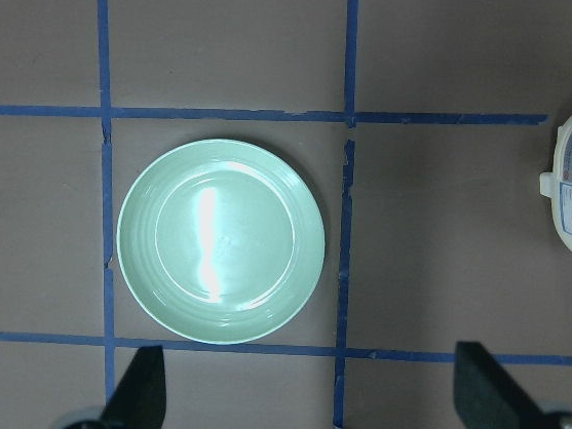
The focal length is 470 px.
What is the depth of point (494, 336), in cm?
48.2
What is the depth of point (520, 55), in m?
0.445
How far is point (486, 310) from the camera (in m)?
0.479
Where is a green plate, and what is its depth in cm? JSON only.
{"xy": [220, 241], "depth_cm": 47.7}
